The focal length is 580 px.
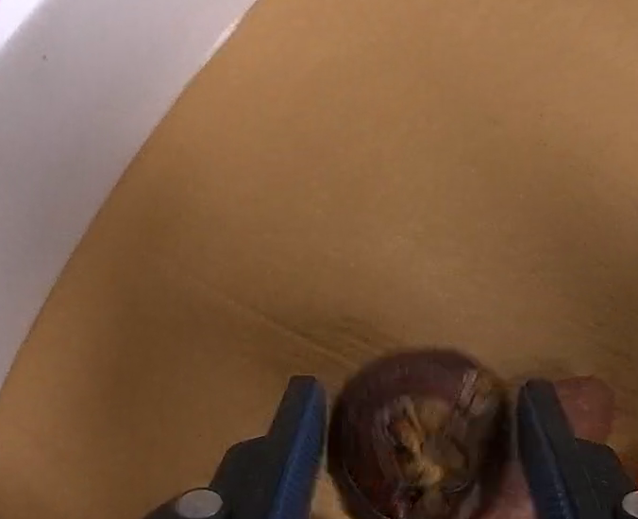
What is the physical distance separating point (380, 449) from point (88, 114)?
13.7 cm

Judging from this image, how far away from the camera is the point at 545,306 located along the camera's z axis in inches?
7.71

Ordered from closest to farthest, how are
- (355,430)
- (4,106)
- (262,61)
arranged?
(355,430)
(4,106)
(262,61)

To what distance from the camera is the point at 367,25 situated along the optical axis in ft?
0.771

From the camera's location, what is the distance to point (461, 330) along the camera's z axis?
19.4cm

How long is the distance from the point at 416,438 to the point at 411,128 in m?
0.145

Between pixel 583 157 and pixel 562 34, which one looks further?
pixel 562 34

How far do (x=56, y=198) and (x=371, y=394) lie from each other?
12.7 centimetres

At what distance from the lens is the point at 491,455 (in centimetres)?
10.5

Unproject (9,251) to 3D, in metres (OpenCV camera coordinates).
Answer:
(-0.098, -0.002, 0.165)

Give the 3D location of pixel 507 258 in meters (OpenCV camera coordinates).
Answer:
(0.067, 0.000, 0.202)

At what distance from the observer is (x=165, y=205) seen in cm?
20.9

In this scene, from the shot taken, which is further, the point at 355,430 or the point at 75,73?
the point at 75,73

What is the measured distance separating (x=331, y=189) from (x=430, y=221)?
38 millimetres

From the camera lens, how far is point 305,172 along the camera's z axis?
0.213 meters

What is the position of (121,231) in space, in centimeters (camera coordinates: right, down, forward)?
(-7.3, -1.0, 20.6)

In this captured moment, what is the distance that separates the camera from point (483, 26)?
0.236 metres

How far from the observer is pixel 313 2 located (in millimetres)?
239

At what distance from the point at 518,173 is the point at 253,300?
0.361 feet

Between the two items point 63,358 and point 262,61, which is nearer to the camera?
point 63,358

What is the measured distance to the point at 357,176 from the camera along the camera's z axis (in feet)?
0.697

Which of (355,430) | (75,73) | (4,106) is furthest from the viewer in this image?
(75,73)

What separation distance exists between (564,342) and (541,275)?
0.026 m
